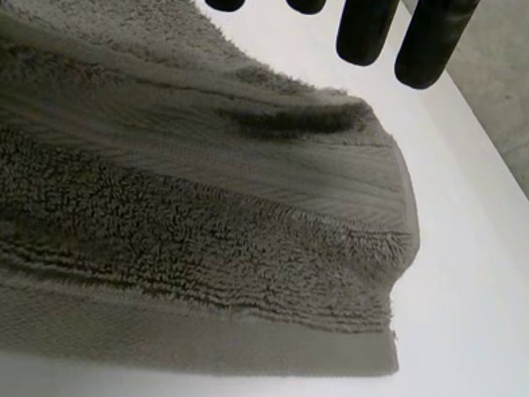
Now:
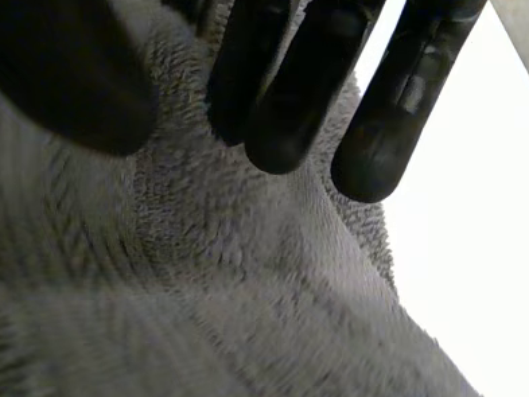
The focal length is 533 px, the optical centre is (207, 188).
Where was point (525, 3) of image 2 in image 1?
[478, 75]
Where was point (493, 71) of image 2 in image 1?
[459, 135]
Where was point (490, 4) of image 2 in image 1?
[449, 76]
